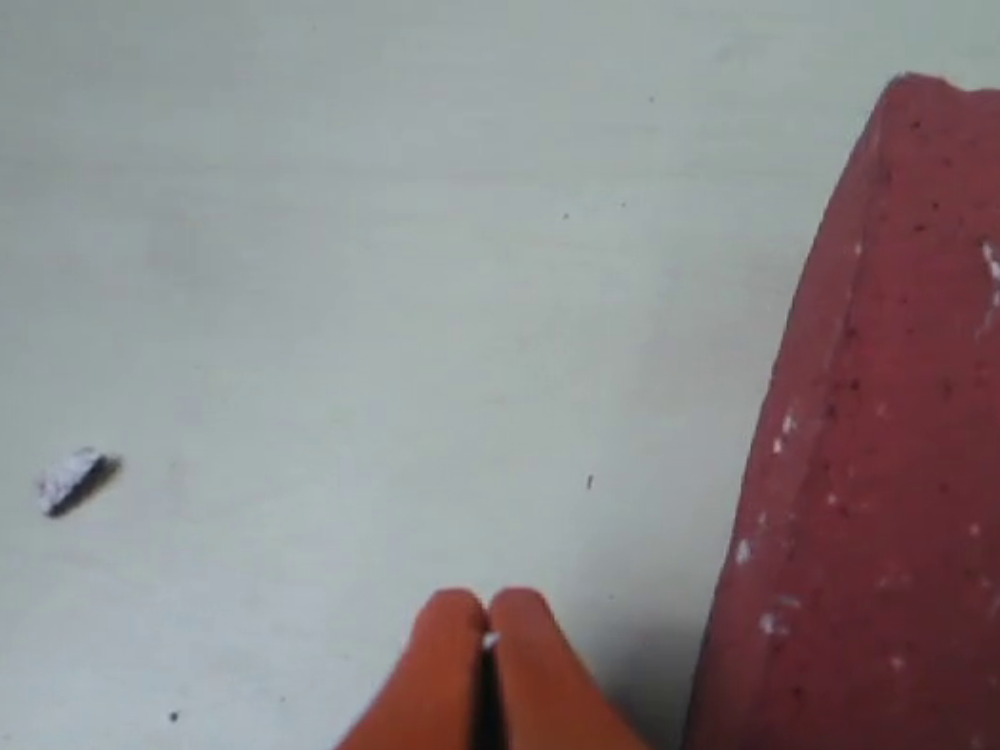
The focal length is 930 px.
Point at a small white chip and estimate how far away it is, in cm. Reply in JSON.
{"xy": [69, 482], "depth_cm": 17.9}
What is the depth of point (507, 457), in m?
0.175
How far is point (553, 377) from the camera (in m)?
0.179
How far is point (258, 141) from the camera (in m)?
0.203
